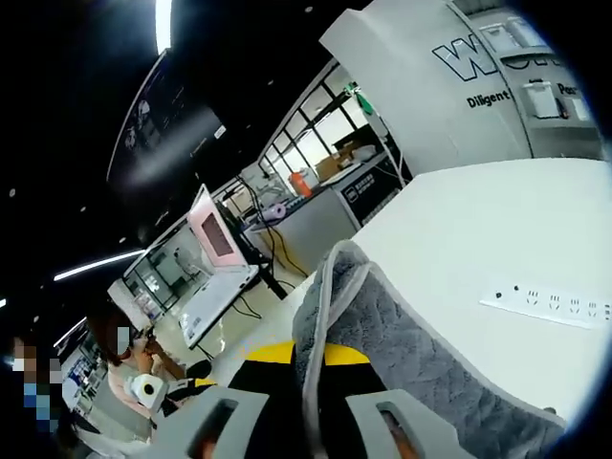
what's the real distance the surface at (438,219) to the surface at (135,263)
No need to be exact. Approx. 23 feet.
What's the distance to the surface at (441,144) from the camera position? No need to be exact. Approx. 5 feet.
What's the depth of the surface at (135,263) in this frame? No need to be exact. Approx. 15 feet.
